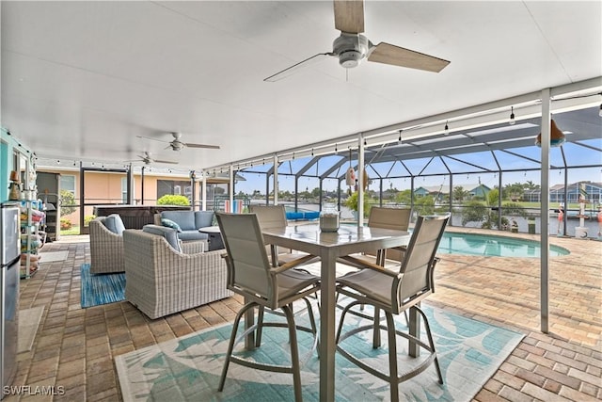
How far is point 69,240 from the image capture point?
757cm

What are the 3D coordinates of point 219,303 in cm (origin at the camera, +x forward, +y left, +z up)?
(322, 91, -115)

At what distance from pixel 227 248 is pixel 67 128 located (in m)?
4.49

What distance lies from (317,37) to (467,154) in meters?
9.29

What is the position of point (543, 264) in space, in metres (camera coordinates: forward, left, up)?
(2.80, -2.35, -0.61)

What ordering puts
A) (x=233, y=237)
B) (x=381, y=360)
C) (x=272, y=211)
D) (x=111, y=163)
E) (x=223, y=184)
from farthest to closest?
(x=223, y=184)
(x=111, y=163)
(x=272, y=211)
(x=381, y=360)
(x=233, y=237)

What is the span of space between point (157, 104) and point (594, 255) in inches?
331

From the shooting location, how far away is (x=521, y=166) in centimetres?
928

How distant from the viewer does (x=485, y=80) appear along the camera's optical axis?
2.64 meters

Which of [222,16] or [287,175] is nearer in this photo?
[222,16]

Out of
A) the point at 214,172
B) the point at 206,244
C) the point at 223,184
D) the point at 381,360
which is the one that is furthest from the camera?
the point at 223,184

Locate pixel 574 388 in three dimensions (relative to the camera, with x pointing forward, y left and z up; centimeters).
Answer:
(183, -173, -119)

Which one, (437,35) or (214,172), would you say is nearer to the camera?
(437,35)

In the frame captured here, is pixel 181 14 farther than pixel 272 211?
No

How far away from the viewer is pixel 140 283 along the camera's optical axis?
2953 mm

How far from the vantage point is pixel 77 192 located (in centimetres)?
934

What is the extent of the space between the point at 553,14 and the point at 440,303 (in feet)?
9.06

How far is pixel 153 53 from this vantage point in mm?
2211

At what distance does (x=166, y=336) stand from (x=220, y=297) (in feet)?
2.74

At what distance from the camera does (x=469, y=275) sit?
14.6ft

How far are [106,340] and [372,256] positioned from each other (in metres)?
2.53

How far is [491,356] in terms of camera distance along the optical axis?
86.0 inches

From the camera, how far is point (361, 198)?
4914mm
